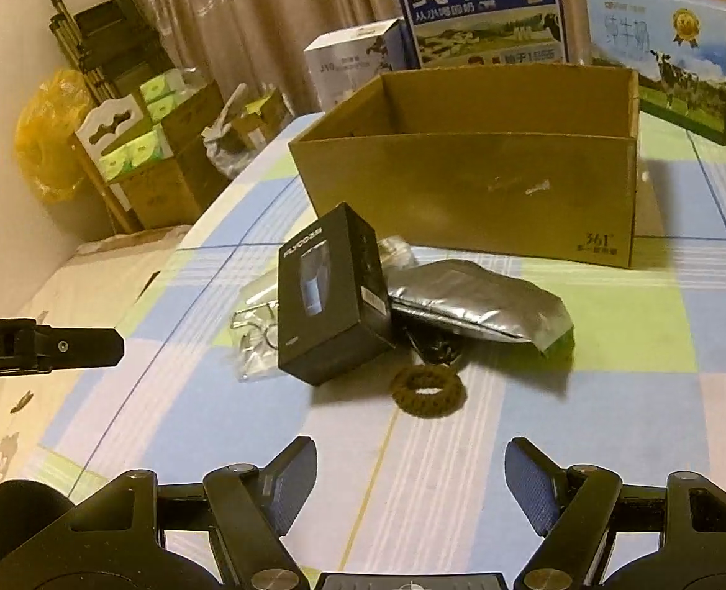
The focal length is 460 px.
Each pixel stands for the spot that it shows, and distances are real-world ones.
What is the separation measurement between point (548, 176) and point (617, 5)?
450mm

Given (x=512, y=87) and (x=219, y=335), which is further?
(x=512, y=87)

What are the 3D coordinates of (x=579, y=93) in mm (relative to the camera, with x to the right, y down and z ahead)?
(245, -242, 465)

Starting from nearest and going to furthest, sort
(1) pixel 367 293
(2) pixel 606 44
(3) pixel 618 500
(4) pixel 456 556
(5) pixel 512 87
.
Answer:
(3) pixel 618 500, (4) pixel 456 556, (1) pixel 367 293, (5) pixel 512 87, (2) pixel 606 44

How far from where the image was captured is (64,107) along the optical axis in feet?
4.344

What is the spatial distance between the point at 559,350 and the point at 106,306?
1.263 m

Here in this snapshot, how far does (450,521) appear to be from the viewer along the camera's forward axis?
10.01 inches

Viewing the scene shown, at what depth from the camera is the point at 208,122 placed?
141.2cm

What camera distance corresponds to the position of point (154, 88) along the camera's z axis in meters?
1.437

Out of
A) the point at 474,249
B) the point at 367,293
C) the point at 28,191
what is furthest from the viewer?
the point at 28,191

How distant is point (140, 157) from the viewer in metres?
1.226

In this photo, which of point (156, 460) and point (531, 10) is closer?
point (156, 460)

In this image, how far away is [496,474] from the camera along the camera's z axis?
269mm

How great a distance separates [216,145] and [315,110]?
654 mm

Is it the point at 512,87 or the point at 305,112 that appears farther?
the point at 305,112

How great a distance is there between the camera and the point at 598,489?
0.244 feet

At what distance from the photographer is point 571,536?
61mm

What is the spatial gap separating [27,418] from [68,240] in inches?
35.96

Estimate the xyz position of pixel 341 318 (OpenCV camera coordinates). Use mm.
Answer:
(-14, 16, 317)

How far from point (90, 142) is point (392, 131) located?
4.195 feet

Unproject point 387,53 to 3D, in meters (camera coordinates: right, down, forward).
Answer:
(0.026, -0.343, 0.595)

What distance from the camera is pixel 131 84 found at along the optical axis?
5.590 feet

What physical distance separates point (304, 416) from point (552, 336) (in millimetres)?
196
